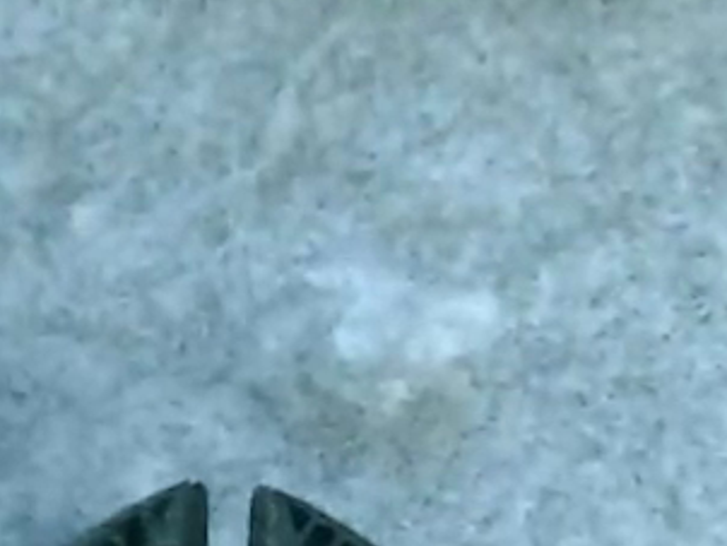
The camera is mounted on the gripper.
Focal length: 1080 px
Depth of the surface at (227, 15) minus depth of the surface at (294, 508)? 3.1 cm
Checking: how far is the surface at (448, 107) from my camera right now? 14.8 cm
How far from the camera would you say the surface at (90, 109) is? 14.8 cm
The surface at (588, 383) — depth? 14.1 cm
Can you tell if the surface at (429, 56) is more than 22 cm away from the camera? no
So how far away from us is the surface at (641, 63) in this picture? 14.8 cm
